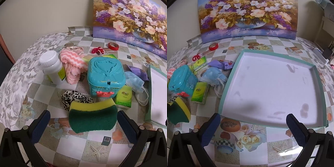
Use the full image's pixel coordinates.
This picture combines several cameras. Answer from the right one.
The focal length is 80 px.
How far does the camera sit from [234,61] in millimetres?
281

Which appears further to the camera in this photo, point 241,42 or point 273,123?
point 241,42

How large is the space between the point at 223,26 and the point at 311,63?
497 millimetres

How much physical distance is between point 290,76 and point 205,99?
271 mm

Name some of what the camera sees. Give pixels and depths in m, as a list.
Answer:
- white tray [230,82]: 0.212 m

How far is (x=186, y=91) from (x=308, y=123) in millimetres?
359

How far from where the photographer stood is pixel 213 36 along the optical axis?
37.9 centimetres

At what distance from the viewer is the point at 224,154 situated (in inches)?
4.96

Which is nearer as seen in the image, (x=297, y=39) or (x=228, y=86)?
(x=228, y=86)

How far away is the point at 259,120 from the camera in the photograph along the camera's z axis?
17.1 centimetres

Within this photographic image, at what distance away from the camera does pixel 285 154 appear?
119 mm

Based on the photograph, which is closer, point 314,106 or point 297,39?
point 314,106

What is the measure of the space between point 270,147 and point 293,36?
55.0 centimetres

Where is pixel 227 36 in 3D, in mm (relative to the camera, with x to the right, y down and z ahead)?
(-138, -277, 391)

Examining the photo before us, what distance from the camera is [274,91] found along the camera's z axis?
0.21 metres

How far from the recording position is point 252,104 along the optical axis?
0.19m

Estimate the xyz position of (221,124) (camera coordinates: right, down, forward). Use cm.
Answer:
(-7.3, 10.1, 16.8)

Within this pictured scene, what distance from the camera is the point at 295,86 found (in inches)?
8.47
